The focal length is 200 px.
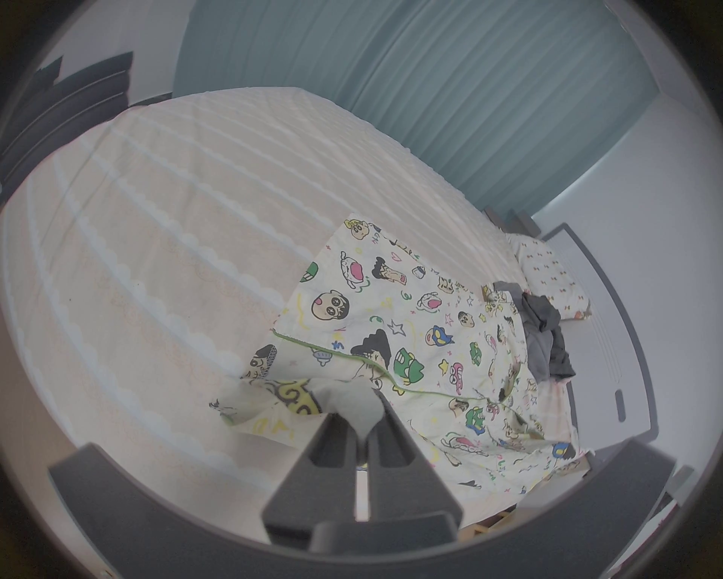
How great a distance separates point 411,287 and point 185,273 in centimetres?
30.2

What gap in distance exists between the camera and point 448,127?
101.0 centimetres

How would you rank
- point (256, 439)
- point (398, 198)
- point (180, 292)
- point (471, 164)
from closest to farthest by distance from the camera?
point (256, 439), point (180, 292), point (398, 198), point (471, 164)

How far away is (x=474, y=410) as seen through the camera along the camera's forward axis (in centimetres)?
24.7

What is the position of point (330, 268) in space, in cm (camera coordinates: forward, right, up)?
(24.7, -3.7, 2.7)

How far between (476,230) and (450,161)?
2.660 feet

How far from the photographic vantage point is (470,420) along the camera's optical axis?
0.763 feet

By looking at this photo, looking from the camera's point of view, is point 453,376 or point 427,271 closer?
point 453,376

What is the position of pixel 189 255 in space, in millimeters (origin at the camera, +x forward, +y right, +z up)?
(163, -179, 36)

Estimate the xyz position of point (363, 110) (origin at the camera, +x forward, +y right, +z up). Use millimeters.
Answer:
(1016, 23, 1197)

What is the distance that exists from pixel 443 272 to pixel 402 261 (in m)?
0.122

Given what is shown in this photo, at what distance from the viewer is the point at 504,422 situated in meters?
0.262

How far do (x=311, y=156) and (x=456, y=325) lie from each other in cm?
46.3

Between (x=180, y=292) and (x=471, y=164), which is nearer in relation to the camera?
(x=180, y=292)

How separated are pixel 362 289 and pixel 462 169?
152.6 cm

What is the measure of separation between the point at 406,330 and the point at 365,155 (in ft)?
1.872

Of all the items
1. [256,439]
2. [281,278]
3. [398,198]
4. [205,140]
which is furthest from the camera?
[398,198]

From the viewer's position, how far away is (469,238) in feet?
2.033

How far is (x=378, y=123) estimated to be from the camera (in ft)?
3.522

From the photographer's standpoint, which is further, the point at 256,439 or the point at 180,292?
the point at 180,292

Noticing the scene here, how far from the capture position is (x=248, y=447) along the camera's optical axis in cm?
11.4

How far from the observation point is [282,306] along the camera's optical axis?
7.65 inches

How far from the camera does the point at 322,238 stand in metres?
0.272
